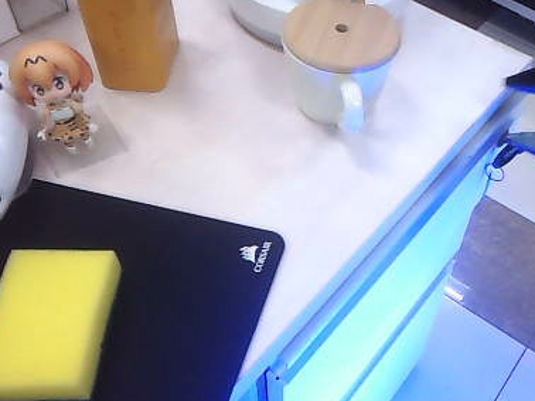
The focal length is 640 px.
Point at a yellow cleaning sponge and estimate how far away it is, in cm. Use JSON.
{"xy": [41, 342], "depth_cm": 40.4}
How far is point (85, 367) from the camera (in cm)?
40.1
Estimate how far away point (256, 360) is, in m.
0.448
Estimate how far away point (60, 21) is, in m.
0.665
